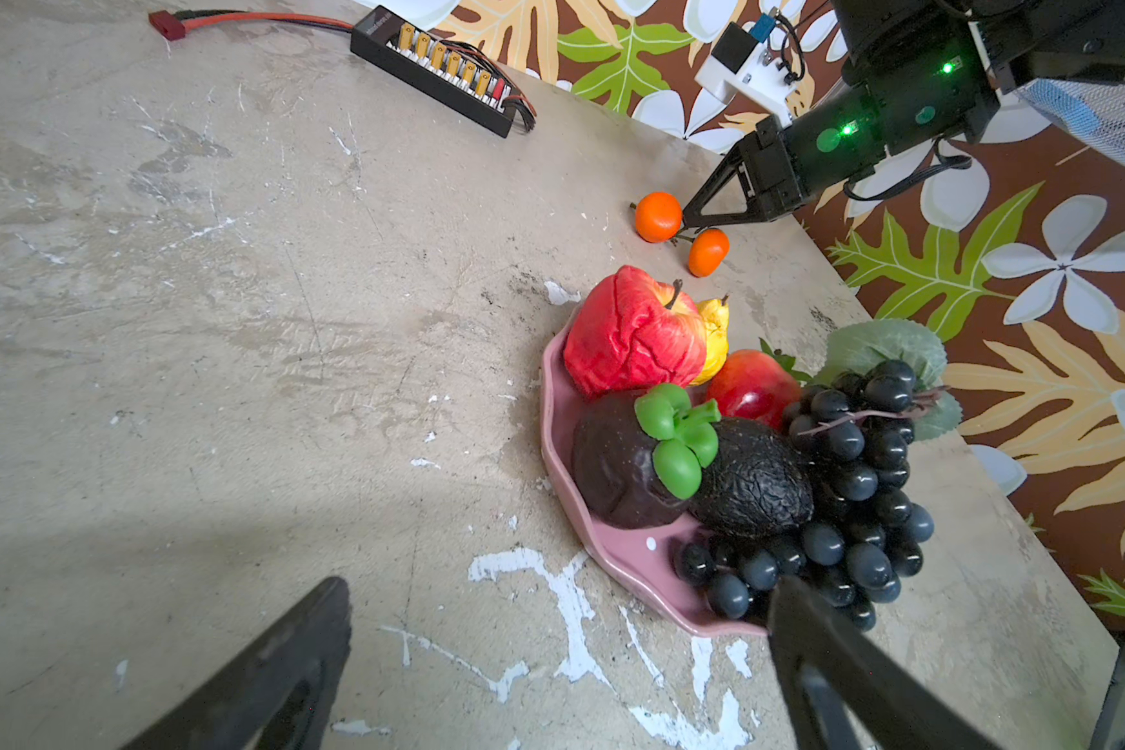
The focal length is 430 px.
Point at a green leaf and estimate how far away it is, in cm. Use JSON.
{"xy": [927, 273], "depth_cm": 63.3}
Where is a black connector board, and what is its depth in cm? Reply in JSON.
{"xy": [389, 42], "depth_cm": 35.7}
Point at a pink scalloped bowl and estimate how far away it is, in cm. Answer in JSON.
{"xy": [626, 568], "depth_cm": 19.0}
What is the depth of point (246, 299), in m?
0.20
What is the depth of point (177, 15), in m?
0.27
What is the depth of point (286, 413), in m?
0.18
